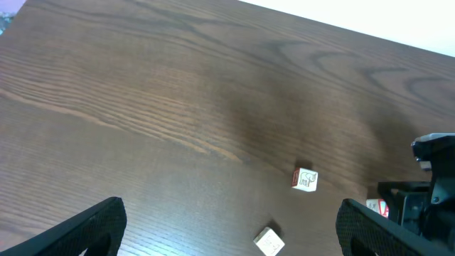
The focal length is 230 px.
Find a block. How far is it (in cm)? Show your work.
Pixel: (306, 176)
Endpoints: (303, 190), (307, 169)
Span in the image = sqrt((307 - 303)^2 + (190 - 169)^2) = 21 px
Real span ≈ 3.4 cm
Depth = focal length * real span / span in the image = 230 * 3.4 / 21 = 37.2 cm
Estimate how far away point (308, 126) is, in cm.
42.5
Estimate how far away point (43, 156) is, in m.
0.374
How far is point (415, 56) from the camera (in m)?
0.497
